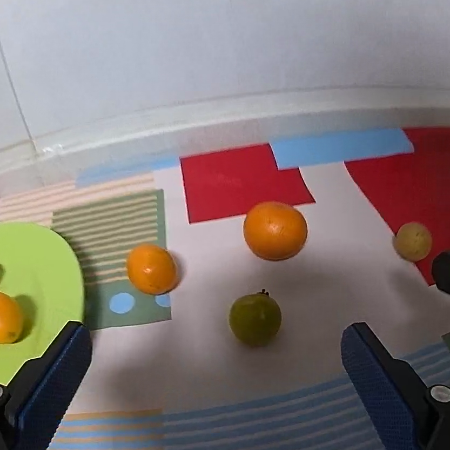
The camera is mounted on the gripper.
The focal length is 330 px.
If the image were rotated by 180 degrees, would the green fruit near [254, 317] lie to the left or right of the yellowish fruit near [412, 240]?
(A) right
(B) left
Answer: (A)
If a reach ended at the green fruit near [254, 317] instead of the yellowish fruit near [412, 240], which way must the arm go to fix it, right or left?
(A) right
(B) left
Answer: (A)
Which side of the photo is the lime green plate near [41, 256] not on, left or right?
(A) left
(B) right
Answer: (B)
